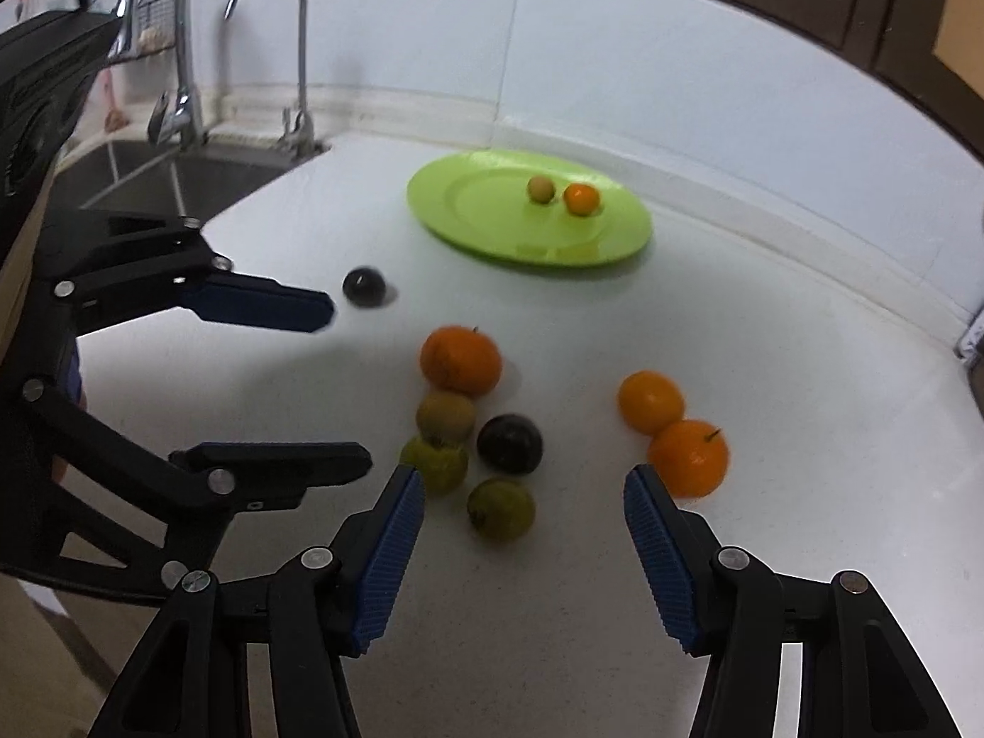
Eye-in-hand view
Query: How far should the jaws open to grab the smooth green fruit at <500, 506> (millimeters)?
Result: The real width of the smooth green fruit at <500, 506> is roughly 27 mm.
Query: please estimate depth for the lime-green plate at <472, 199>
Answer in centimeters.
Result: The camera sees the lime-green plate at <472, 199> at a depth of 37.9 cm.
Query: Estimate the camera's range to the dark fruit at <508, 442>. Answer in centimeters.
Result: Looking through the camera, the dark fruit at <508, 442> is about 18.9 cm away.
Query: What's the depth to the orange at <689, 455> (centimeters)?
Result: Along the camera's viewing axis, the orange at <689, 455> is 18.9 cm out.
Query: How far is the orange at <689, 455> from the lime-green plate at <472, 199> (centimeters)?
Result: The orange at <689, 455> and the lime-green plate at <472, 199> sit about 29.4 cm from each other.
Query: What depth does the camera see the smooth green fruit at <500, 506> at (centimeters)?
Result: The smooth green fruit at <500, 506> appears at a camera distance of 16.7 cm.
